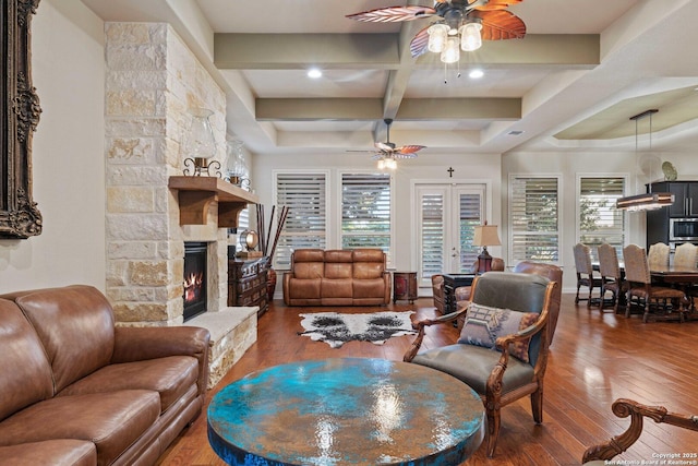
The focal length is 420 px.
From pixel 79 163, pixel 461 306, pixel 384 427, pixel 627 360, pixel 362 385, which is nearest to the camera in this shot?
pixel 384 427

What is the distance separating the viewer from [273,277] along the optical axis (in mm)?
7188

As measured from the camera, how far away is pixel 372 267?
727 cm

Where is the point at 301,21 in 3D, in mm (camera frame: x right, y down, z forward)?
(-402, -1793, 3541)

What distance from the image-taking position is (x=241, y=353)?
159 inches

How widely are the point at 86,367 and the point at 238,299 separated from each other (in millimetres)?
2995

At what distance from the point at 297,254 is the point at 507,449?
5.37 metres

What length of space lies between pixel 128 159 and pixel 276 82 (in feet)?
8.04

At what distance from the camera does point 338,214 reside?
786 centimetres

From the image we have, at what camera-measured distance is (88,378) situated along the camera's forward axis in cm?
216

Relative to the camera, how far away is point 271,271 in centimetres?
720

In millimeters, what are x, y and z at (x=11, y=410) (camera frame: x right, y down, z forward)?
(-1392, 733, 1724)

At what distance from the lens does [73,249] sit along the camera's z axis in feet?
8.80

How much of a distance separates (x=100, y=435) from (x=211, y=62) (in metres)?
3.20

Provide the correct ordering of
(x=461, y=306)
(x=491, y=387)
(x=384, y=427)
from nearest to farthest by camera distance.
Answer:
(x=384, y=427) < (x=491, y=387) < (x=461, y=306)

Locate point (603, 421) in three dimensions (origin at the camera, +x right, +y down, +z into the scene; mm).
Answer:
(1602, 1187, 2629)

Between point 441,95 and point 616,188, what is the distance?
4.93 metres

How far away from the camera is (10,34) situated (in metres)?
2.09

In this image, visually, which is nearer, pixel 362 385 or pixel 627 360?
pixel 362 385

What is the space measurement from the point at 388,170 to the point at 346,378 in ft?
20.8

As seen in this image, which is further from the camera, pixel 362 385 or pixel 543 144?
pixel 543 144

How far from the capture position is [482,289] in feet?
9.48

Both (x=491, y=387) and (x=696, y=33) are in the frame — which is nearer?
(x=491, y=387)
